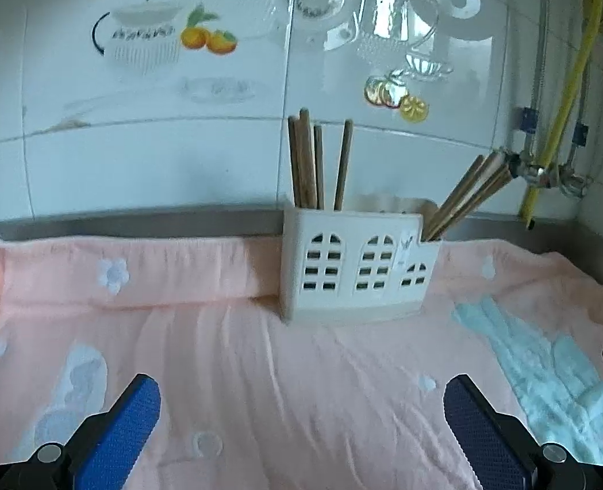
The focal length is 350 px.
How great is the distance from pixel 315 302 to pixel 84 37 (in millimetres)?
424

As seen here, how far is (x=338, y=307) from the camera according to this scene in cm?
41.3

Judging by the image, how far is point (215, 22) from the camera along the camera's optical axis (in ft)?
1.117

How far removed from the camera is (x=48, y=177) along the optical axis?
0.358 metres

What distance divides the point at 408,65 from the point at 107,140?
0.389 m

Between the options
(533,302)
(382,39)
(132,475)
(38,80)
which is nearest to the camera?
(132,475)

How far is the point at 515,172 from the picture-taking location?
0.508m

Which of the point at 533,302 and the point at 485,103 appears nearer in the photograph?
the point at 485,103

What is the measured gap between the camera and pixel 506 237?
1.787ft

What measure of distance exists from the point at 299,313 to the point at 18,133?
42.6 cm

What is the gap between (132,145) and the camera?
37.7 centimetres

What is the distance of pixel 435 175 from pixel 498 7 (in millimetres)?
307

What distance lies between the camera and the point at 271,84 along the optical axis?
1.276ft

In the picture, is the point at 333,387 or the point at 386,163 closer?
the point at 333,387

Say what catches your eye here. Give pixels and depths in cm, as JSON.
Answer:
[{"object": "pink towel", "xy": [299, 453], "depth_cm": 25.0}, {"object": "white utensil holder", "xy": [359, 266], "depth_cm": 39.4}]

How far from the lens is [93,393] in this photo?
0.900 feet

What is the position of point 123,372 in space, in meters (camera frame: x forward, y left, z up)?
(0.305, 0.178, -0.124)

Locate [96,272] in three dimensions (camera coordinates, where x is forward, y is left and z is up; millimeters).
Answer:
(382, 251, -29)
